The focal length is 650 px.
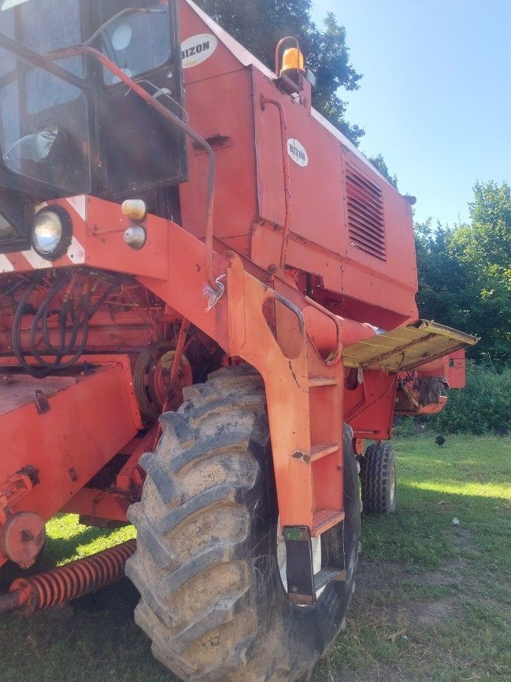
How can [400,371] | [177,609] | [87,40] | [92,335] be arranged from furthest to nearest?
[400,371] > [92,335] > [87,40] > [177,609]

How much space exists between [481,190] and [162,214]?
24.8 meters

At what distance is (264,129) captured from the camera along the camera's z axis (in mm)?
3588

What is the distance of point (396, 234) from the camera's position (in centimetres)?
617

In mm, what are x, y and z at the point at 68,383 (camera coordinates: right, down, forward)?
(-862, 194, 2977)

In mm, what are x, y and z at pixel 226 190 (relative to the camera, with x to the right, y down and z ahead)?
(-156, -800, 3484)

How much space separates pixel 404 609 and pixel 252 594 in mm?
1884

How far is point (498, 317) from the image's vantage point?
20.1 metres

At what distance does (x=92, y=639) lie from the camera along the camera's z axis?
3.26 m

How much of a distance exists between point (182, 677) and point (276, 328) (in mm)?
1402

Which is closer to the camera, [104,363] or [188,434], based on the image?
[188,434]

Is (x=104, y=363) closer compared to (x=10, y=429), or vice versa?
(x=10, y=429)

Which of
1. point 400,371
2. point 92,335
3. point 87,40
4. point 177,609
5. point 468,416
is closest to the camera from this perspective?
point 177,609

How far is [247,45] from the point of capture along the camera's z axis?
15336mm

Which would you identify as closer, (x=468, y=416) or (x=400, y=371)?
(x=400, y=371)

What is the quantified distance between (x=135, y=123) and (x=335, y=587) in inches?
95.1

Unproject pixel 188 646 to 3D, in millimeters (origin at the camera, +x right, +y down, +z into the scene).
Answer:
(-237, 1080, 2278)

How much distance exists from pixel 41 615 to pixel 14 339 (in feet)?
5.47

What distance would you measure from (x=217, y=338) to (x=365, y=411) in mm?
3350

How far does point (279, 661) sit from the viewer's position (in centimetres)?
251

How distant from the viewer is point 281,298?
8.92 feet

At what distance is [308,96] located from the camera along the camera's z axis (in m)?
4.35

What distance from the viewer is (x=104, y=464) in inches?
120
